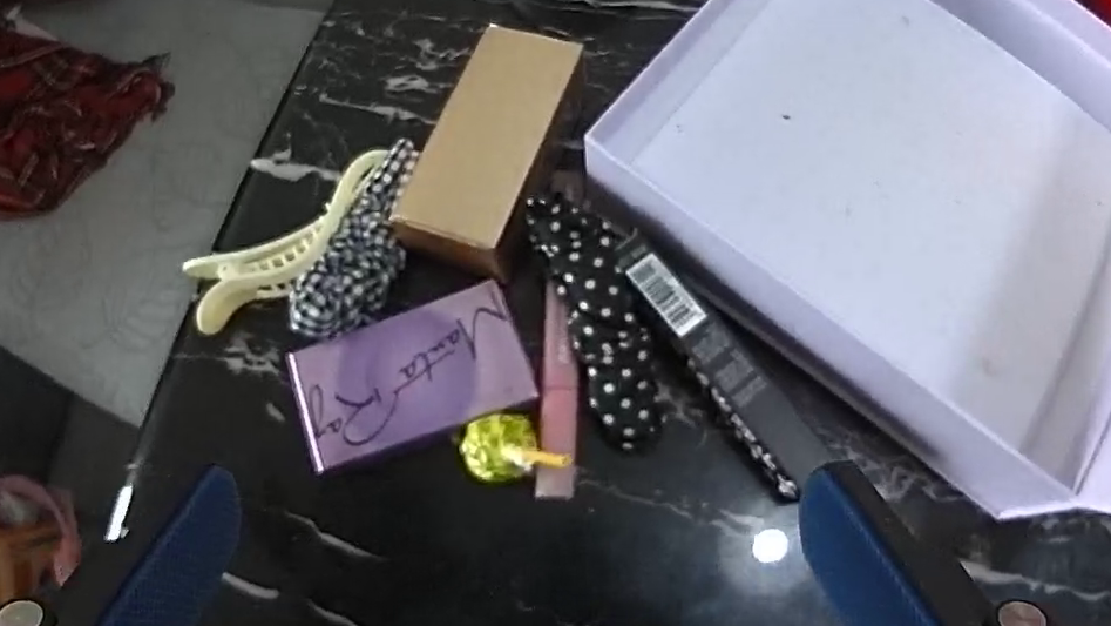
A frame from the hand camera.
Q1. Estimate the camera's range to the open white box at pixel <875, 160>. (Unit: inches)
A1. It's about 12 inches away.

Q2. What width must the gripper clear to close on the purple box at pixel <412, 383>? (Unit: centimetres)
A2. About 5 centimetres across.

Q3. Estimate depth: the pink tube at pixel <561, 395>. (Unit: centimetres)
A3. It's roughly 26 centimetres from the lens.

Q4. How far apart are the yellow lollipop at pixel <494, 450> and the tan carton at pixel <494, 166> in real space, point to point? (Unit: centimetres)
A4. It comes to 11 centimetres.

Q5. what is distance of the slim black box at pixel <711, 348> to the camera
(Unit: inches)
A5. The camera is 10 inches from the slim black box at pixel <711, 348>.

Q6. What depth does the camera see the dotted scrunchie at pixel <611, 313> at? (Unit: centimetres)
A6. It's 26 centimetres away.

